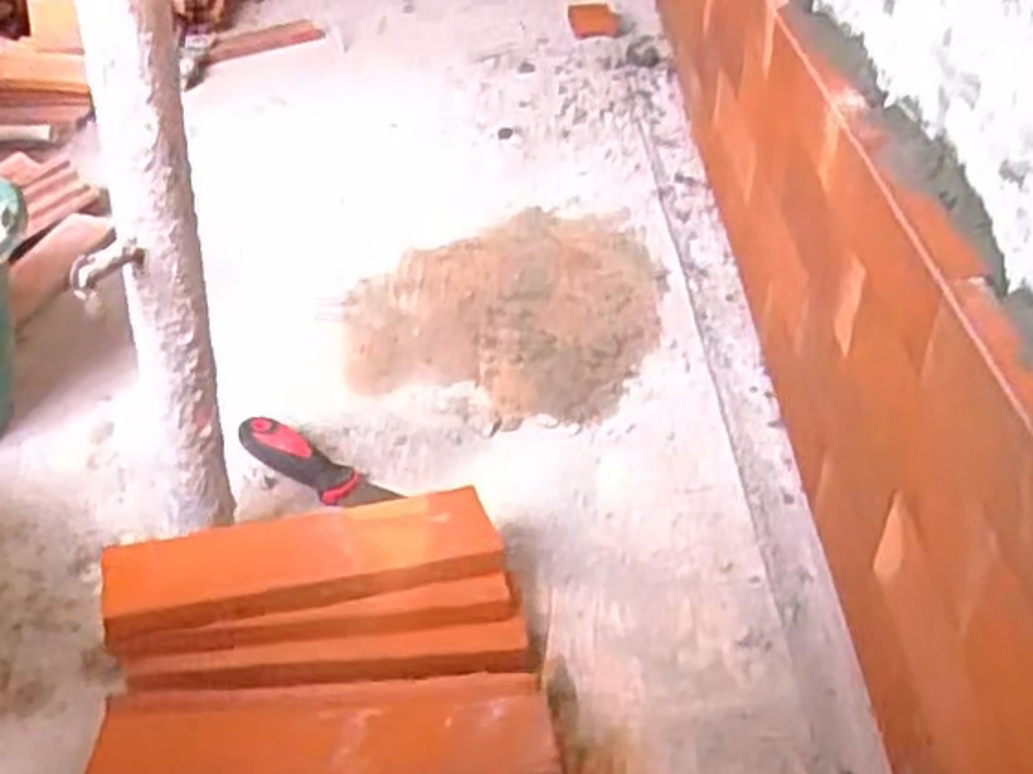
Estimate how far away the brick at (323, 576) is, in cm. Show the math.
Edges: (101, 609), (492, 521)
Actual span ≈ 23.8 cm
Span in pixels = √((492 − 101)² + (609 − 521)²) = 401 px
Focal length ≈ 1070 px
Depth = focal length × actual span ÷ span in pixels = 1070 × 23.8 ÷ 401 = 63.5 cm
